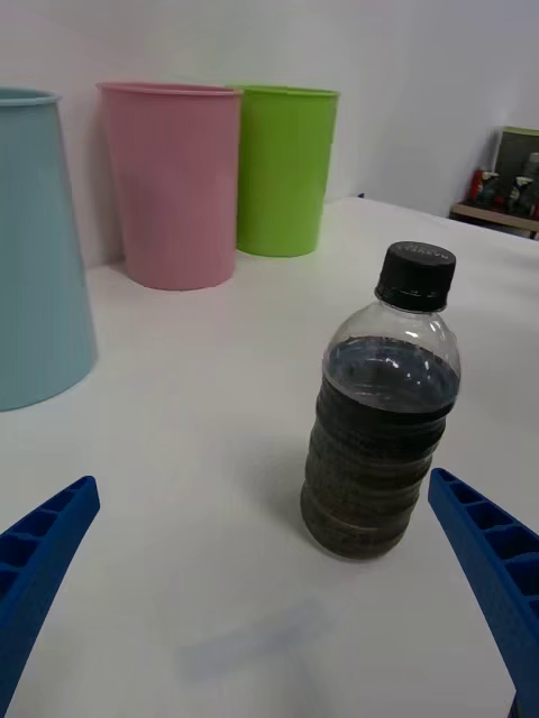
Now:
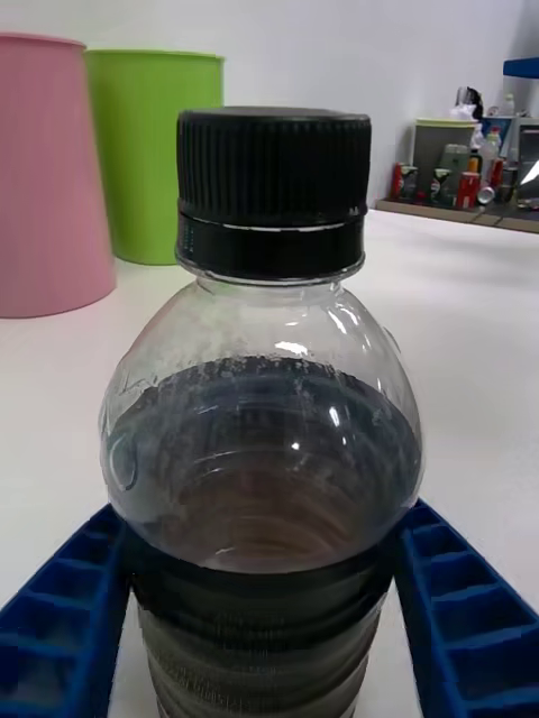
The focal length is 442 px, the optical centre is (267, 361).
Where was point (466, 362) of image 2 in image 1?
[512, 362]
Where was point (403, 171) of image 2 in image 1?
[484, 176]
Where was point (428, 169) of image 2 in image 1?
[509, 177]
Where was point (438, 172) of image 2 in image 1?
[519, 180]
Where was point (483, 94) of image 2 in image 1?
out of view
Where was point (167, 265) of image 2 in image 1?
[273, 258]
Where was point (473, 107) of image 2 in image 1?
out of view
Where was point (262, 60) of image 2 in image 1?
[364, 78]
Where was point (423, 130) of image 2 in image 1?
[510, 137]
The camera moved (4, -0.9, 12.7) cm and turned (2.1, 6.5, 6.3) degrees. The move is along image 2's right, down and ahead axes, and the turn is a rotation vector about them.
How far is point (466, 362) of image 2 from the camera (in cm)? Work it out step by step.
In image 1: (512, 362)
Lens distortion: small
Without the rotation = (512, 362) rotated by (-2.1, -6.5, -6.3) degrees = (450, 355)
Shift in x = 450 - 466 = -16 px
Pixels from centre = 450 - 267 = 183 px
Depth = (focal length · move right - pixels from centre · move ahead) / shift = (442 · 4 - 183 · 12.7) / (-16) = (1768 - 2324.1) / (-16) = -556.1 / (-16) = 34.8 cm
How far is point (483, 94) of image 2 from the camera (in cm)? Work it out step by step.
In image 1: out of view, so can't triangulate
Depth by eye ≈ 202.1 cm
